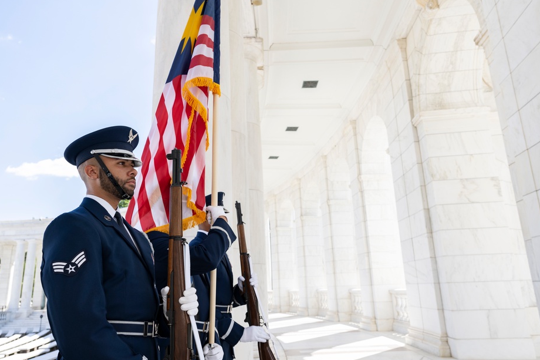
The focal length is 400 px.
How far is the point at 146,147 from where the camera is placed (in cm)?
352

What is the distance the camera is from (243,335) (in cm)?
347

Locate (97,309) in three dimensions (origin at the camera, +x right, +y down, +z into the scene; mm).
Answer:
(-800, 599, 1862)

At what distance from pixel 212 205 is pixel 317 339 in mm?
11208

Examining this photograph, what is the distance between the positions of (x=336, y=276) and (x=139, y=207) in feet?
54.0

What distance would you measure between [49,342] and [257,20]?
12315mm

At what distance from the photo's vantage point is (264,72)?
12.9 meters

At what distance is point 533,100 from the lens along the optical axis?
5123 millimetres

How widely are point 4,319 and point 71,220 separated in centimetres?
4079

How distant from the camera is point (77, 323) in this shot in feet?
5.90

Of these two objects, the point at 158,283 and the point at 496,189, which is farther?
the point at 496,189

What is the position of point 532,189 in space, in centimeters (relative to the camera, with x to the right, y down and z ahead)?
(340, 13, 530)

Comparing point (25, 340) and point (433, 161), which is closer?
point (433, 161)

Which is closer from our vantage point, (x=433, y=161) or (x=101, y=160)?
(x=101, y=160)

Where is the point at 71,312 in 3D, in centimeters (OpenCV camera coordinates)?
(-89, 60, 180)

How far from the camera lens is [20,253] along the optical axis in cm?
3690

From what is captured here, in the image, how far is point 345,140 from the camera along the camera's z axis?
1718 cm

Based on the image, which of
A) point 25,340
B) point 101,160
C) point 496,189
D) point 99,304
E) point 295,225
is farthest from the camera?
point 295,225

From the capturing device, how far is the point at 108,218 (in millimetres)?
2291

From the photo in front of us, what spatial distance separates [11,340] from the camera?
1964 centimetres

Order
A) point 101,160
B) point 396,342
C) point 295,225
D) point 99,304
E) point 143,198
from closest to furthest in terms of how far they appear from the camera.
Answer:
point 99,304 < point 101,160 < point 143,198 < point 396,342 < point 295,225

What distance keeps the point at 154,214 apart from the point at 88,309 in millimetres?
1394

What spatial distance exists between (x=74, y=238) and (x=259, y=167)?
776 centimetres
